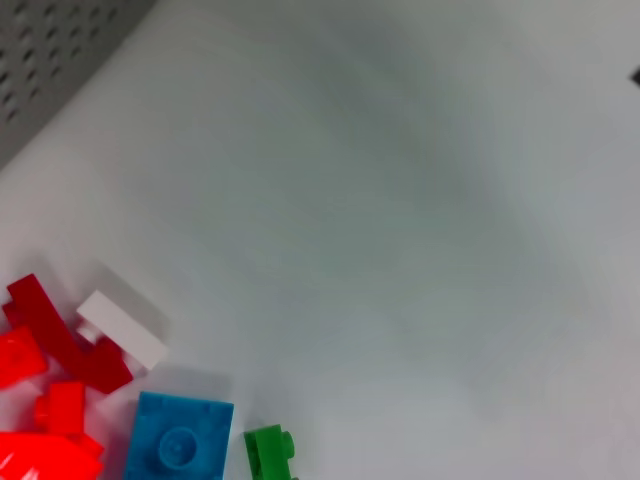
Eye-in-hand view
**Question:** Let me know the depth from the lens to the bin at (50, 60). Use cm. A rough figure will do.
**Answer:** 19

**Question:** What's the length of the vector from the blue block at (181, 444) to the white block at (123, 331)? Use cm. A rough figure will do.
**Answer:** 4

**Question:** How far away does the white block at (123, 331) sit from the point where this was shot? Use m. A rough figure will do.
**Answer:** 0.20

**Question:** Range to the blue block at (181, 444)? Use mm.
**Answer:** 203

